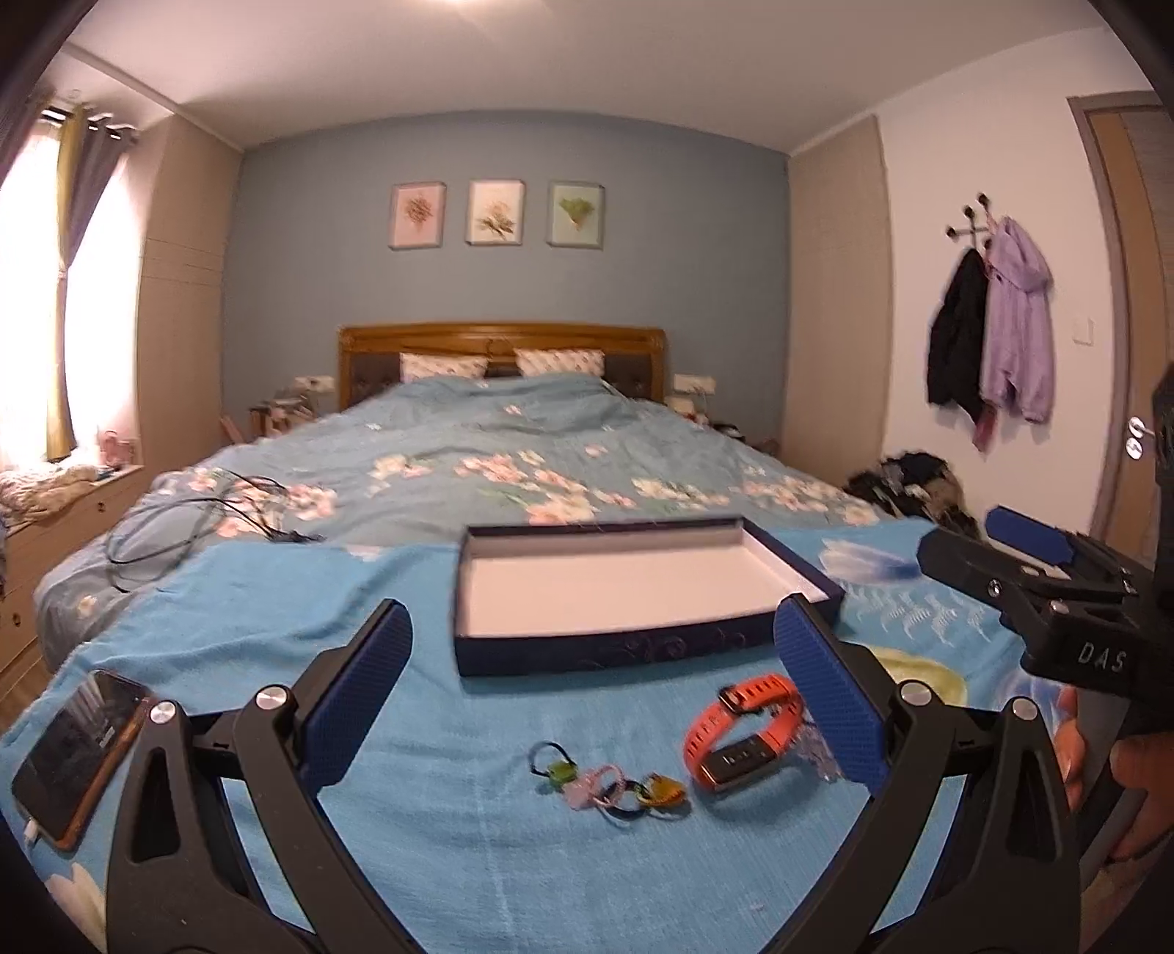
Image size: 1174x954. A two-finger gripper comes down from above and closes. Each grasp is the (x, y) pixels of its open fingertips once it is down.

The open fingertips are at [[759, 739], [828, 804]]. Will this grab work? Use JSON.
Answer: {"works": false, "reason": "finger_hits_object"}

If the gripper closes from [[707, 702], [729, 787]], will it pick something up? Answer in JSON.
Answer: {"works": true}

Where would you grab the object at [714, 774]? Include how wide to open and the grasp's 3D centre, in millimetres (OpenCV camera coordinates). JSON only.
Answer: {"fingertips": [[665, 715], [815, 733]], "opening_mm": 80, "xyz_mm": [75, 127, 192]}

